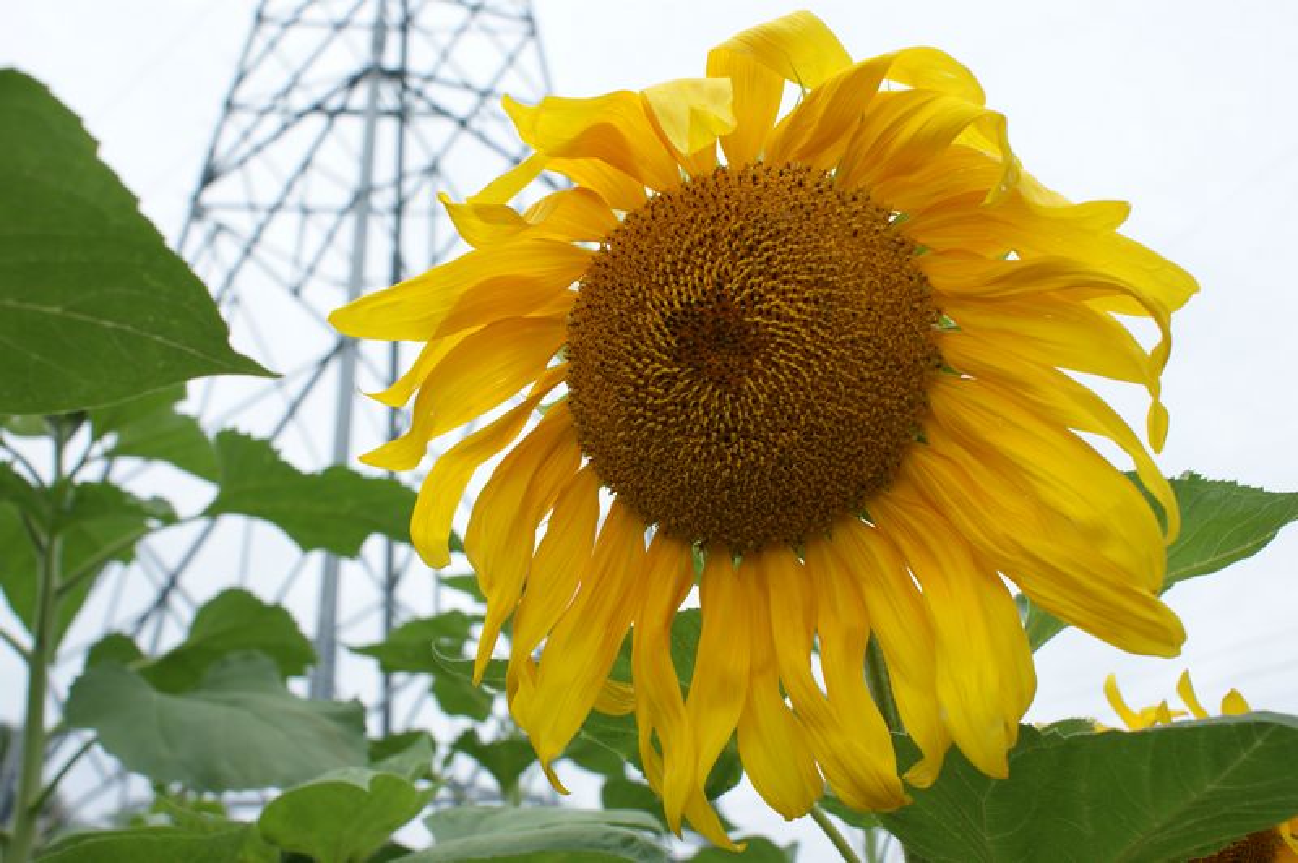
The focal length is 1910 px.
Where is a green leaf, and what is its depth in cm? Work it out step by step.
Location: (218, 725)
Opposite edges: (65, 709), (364, 742)
Span in pixels = √((364 - 65)² + (742 - 709)²) = 301 px
Physical span ≈ 15.8 cm
Depth = focal length × physical span / span in pixels = 1910 × 15.8 / 301 = 100.3 cm
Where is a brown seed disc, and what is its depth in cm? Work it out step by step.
Location: (750, 356)
Opposite edges: (662, 528), (834, 187)
Span in pixels = √((834 - 662)² + (528 - 187)²) = 382 px
Physical span ≈ 13.5 cm
Depth = focal length × physical span / span in pixels = 1910 × 13.5 / 382 = 67.5 cm
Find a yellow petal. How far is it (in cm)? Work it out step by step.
Location: (664, 674)
Opposite edges: (657, 534), (677, 832)
Span in pixels = √((677 - 657)² + (832 - 534)²) = 299 px
Physical span ≈ 10.5 cm
Depth = focal length × physical span / span in pixels = 1910 × 10.5 / 299 = 67.1 cm
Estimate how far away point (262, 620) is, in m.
1.254
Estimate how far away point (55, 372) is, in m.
0.523
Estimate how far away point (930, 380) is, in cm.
67.8
